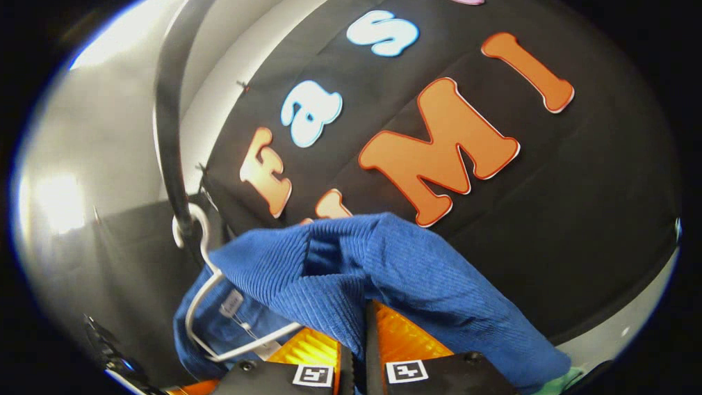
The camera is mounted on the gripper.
The scene depth at the point at 424,223 is 23.3 in.
The point at 387,188 has a depth from the camera of 24.4 in.
Along the camera's viewing axis, the point at 350,90 is 24.6 in out.
From the viewpoint of this photo, the point at 252,91 is 32.1 in away.
The camera is separated from the point at 466,181 by 20.7 in.
Comparing how far the point at 443,190 and the point at 454,307 are from the camera, the nearer is the point at 454,307.
